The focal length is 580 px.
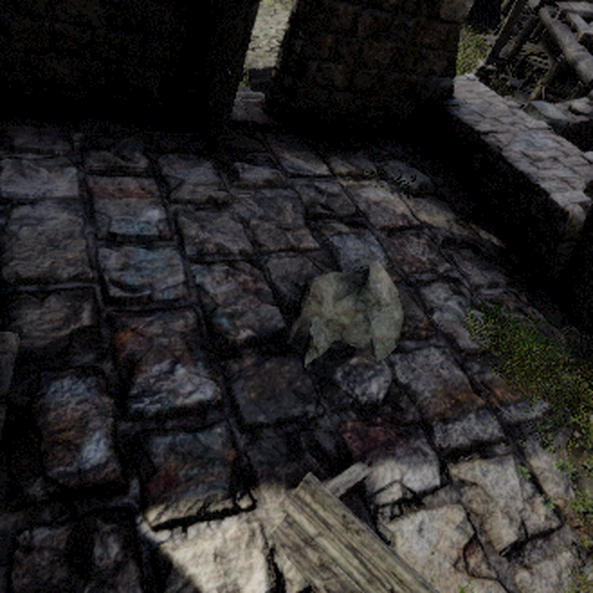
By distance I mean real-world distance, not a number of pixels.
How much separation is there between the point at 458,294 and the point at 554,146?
3.16 meters

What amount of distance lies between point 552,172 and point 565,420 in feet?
11.8

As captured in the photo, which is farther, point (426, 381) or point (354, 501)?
point (426, 381)

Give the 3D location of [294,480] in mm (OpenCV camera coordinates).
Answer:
(-12, 1546, 5126)

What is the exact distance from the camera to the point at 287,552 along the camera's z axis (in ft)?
15.3

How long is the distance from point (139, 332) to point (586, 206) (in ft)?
19.0

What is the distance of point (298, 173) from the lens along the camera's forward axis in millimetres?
8621

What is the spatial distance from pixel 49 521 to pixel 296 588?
186cm

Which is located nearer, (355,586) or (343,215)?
(355,586)

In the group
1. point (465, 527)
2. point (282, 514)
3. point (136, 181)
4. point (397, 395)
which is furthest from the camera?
point (136, 181)

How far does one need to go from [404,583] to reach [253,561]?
3.69 feet

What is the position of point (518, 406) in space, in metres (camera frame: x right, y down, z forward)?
(2.47, 1.19, 6.54)

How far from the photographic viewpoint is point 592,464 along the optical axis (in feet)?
20.3

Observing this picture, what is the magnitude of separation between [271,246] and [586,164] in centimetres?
486

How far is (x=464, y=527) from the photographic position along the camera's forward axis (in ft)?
17.5

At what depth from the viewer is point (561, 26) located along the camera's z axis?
1855 centimetres

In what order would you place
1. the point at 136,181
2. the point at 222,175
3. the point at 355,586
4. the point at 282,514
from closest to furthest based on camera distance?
1. the point at 355,586
2. the point at 282,514
3. the point at 136,181
4. the point at 222,175

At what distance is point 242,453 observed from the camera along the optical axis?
5.15m

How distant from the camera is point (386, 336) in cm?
656

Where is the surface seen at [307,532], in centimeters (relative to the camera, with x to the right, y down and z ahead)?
(9, 178, 462)

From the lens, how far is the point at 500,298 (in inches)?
309

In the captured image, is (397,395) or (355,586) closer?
(355,586)

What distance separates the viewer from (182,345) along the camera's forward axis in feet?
18.8
